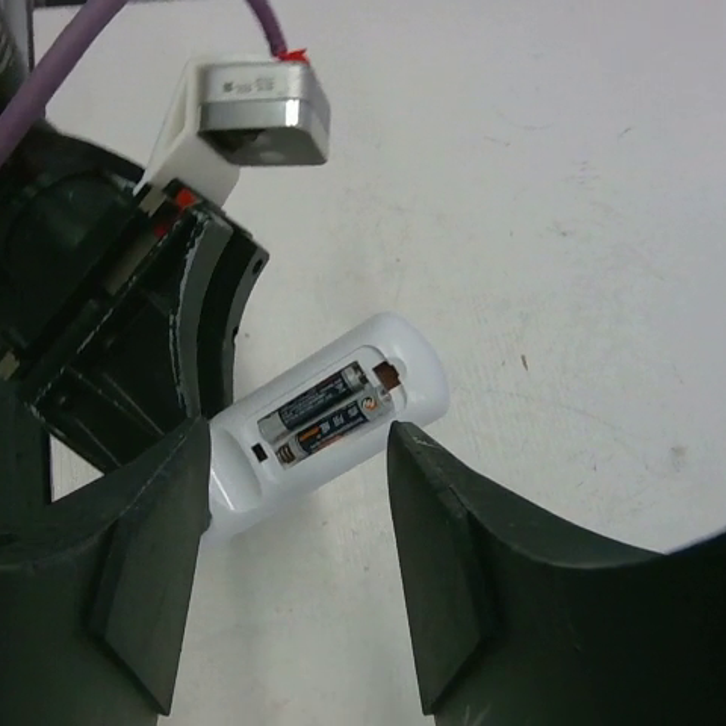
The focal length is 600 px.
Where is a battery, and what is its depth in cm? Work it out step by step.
Position in the image: (327, 394)
Opposite edges: (262, 434), (362, 372)
Span in pixels = √((362 - 262)² + (434 - 372)²) = 118 px
Physical span ≈ 4.4 cm
Distance from the camera = focal length · physical span / span in pixels = 600 · 4.4 / 118 = 22.4 cm
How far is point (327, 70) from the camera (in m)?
0.530
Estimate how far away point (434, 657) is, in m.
0.097
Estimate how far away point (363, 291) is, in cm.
45.6
